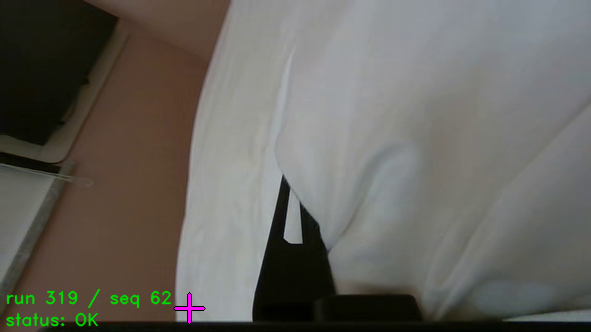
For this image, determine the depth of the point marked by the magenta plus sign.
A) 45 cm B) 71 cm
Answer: B
